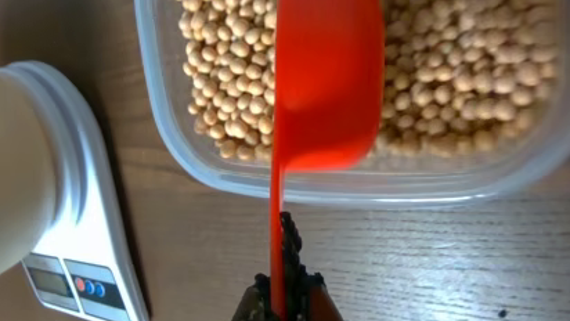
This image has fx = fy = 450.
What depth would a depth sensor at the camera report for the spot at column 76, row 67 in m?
0.334 m
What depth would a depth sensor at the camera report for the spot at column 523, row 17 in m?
0.133 m
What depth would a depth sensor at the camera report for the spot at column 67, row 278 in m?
0.381 m
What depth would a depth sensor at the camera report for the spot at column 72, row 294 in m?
0.385 m
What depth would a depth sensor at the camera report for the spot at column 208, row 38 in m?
0.188 m
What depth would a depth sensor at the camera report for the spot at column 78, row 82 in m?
0.337 m
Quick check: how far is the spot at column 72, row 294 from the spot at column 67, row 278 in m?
0.015 m
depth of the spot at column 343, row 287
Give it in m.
0.250 m
